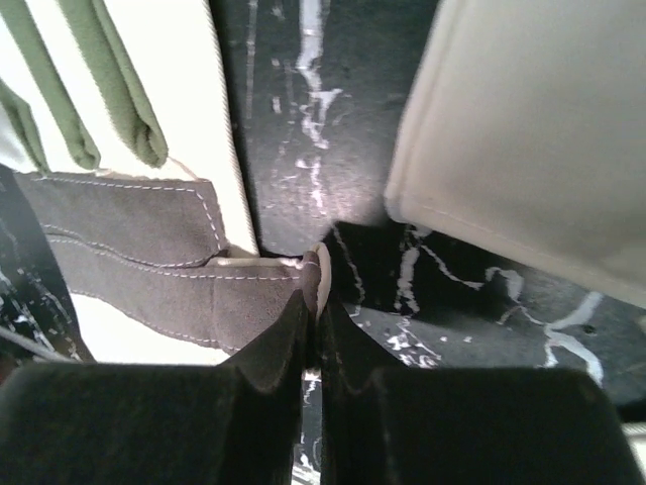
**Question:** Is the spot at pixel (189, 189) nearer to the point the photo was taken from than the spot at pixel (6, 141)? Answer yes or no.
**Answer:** yes

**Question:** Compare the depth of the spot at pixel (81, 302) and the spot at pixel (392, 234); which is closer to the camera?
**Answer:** the spot at pixel (392, 234)

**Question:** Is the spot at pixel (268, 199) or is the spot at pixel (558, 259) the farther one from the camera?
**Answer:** the spot at pixel (268, 199)

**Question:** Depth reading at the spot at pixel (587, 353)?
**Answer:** 119 millimeters

